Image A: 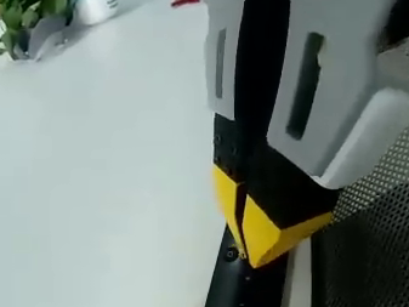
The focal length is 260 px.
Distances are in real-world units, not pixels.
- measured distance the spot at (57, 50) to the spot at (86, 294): 52.6cm
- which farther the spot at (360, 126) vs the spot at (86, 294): the spot at (86, 294)
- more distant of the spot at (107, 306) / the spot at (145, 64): the spot at (145, 64)
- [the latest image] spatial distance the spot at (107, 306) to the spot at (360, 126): 15.4cm
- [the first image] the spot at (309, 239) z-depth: 13.7cm
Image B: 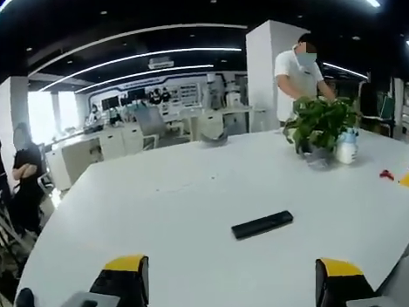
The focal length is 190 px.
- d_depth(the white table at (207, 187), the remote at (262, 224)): 22.3cm
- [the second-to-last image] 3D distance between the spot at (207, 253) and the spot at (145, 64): 26.4cm
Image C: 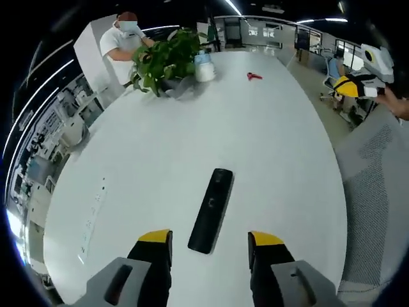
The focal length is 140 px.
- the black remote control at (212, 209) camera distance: 21.2cm
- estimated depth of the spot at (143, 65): 38.5cm
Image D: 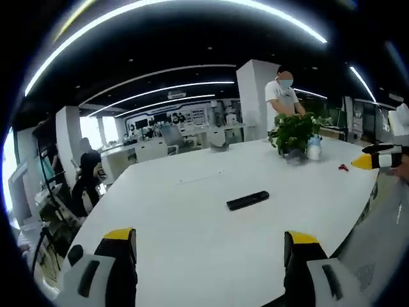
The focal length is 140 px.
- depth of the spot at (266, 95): 136.4cm
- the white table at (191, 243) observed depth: 29.8cm
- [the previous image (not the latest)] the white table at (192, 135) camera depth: 33.3cm
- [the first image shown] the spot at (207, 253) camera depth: 14.3cm
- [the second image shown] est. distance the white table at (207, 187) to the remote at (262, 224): 25.9cm
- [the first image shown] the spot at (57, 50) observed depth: 46.6cm
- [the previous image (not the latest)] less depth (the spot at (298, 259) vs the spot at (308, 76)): the spot at (298, 259)
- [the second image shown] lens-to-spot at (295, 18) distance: 235.1cm
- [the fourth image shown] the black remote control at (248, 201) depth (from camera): 42.0cm
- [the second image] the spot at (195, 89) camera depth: 590.6cm
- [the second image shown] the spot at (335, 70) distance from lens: 385.6cm
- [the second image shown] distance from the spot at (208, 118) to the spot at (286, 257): 274.1cm
